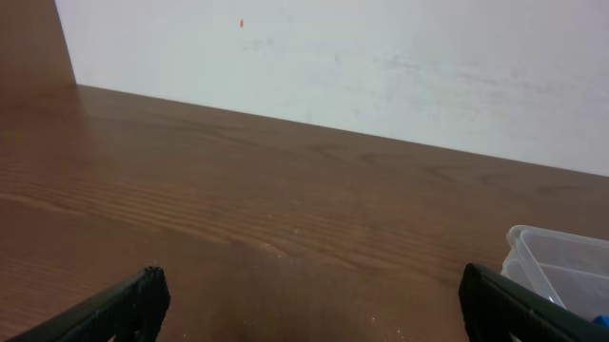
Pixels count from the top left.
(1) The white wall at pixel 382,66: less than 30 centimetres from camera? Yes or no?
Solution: No
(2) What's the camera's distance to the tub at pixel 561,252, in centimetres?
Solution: 25.3 centimetres
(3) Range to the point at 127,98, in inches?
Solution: 24.0 inches
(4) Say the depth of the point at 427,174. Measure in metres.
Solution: 0.506 metres
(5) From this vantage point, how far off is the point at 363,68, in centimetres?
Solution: 54.2 centimetres
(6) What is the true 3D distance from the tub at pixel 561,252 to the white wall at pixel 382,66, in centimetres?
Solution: 38.7 centimetres
